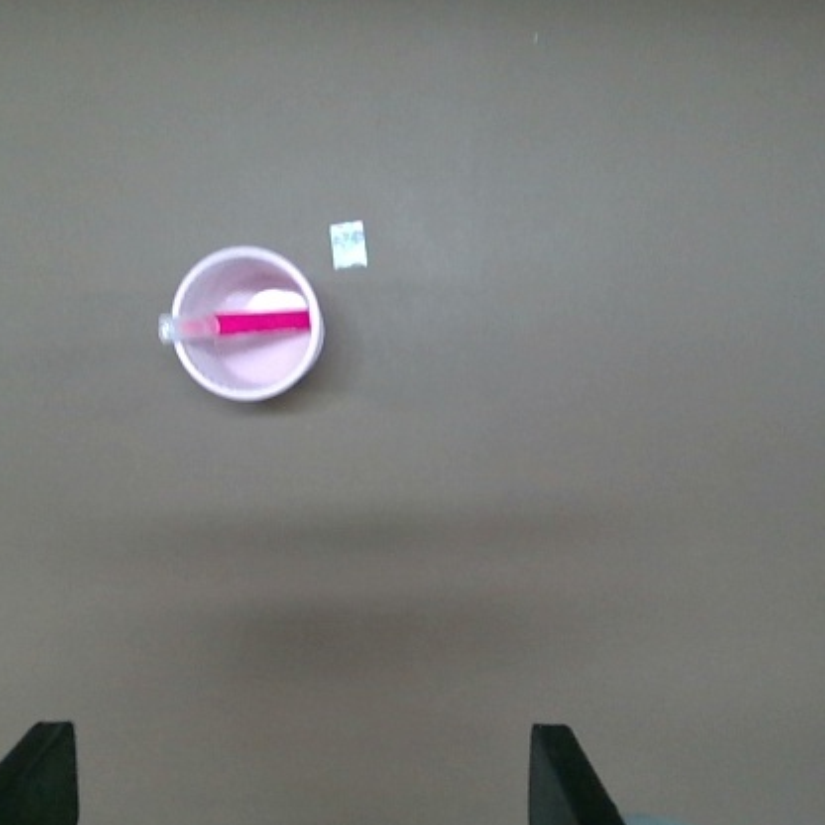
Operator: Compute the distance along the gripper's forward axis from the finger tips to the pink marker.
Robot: Approximately 377 mm
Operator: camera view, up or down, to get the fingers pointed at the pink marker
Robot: Up
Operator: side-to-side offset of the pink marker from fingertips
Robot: Left: 72 mm
